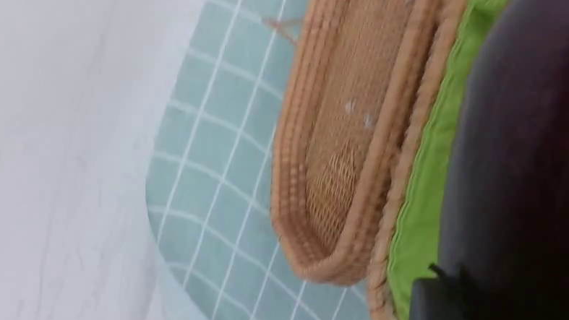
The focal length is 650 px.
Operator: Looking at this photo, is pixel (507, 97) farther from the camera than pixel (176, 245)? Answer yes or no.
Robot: no
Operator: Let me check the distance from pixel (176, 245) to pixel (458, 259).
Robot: 54.2 centimeters
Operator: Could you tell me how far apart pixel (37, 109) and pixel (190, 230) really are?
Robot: 17.7 centimeters
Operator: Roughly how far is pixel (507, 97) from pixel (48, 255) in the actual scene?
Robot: 54.7 centimeters
